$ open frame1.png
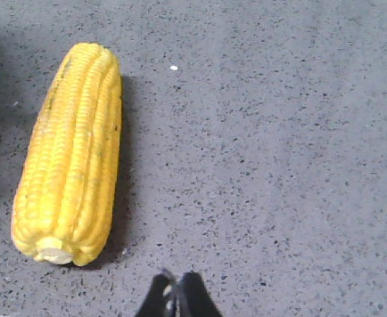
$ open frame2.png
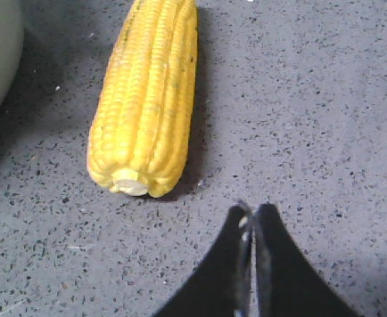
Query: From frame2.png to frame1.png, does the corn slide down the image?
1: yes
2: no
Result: 1
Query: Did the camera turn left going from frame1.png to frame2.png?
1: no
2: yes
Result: 2
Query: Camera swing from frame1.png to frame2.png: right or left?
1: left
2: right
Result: 1
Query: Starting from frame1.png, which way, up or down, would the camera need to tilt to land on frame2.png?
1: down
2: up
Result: 1
